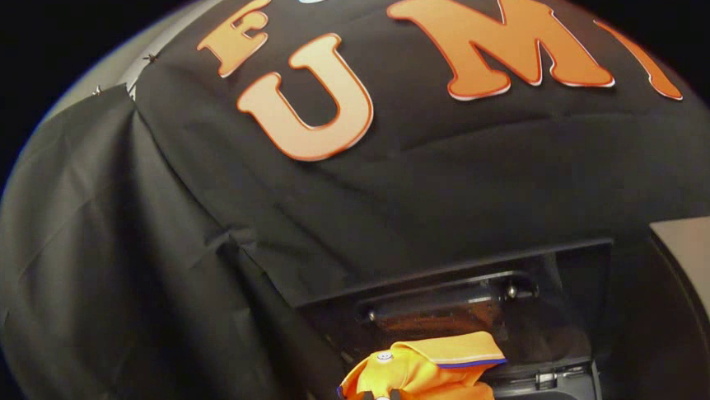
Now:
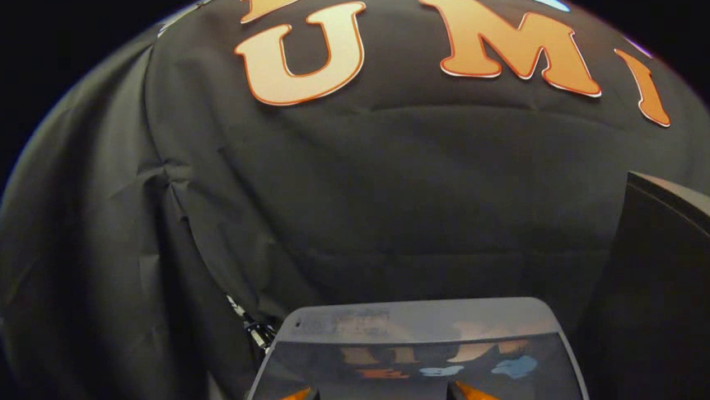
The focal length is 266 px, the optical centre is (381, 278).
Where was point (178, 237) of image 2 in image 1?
[261, 289]
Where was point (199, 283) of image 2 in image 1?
[290, 322]
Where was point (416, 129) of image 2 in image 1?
[451, 163]
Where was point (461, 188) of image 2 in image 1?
[507, 211]
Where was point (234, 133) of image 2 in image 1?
[280, 189]
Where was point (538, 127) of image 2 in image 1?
[565, 135]
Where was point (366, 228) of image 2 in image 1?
[430, 257]
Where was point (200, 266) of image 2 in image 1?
[288, 308]
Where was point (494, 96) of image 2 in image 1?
[513, 111]
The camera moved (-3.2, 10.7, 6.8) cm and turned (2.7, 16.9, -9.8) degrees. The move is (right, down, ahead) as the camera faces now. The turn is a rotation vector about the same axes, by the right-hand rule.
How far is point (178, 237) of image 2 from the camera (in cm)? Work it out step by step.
Same point in image 1: (261, 289)
Lens distortion: too large to triangulate
Depth ≈ 51.7 cm
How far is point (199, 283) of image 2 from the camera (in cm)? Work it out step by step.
Same point in image 1: (290, 322)
Lens distortion: too large to triangulate
Depth ≈ 60.0 cm
